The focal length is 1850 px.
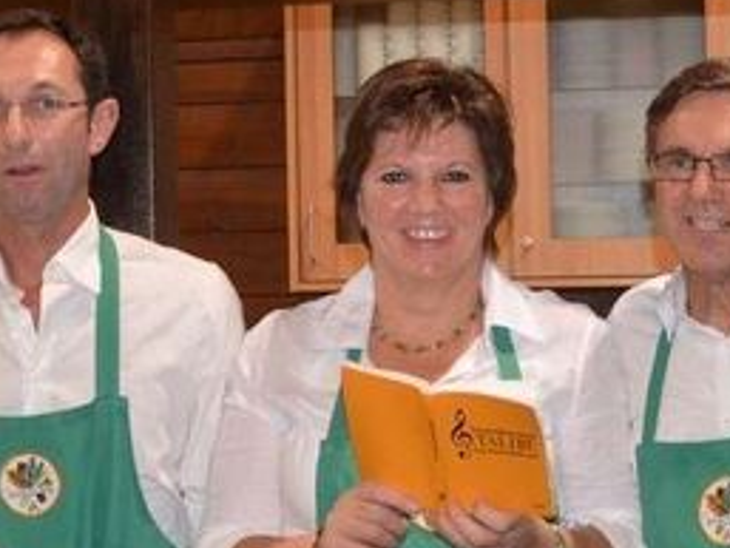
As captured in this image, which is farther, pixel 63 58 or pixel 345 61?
pixel 345 61

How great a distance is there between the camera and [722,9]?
4.94 m

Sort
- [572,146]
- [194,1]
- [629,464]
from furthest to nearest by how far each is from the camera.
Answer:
[572,146] > [194,1] > [629,464]

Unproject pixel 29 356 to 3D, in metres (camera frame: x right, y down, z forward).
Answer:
(-0.43, 0.11, 2.35)

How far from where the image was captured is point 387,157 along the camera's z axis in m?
2.13

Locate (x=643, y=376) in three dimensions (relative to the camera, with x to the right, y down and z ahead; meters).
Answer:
(0.33, 0.12, 2.24)

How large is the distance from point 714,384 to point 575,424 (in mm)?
175

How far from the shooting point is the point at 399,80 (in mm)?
2162

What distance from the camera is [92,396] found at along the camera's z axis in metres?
2.33

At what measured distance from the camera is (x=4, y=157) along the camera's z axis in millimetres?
2314

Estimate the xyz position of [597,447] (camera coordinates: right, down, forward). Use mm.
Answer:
(266, 198, 2143)

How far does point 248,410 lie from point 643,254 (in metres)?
2.89

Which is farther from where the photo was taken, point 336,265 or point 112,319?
point 336,265

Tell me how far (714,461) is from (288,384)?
50cm

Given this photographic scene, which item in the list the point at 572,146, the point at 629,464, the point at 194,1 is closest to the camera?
the point at 629,464

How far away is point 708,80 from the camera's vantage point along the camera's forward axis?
2187mm

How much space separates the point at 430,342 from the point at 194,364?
0.34m

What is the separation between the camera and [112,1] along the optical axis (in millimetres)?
2704

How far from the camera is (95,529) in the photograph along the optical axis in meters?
2.27

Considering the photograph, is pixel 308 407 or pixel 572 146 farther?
pixel 572 146

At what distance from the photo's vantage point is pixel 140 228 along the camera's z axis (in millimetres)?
2687

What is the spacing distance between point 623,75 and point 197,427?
299cm

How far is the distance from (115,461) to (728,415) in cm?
74
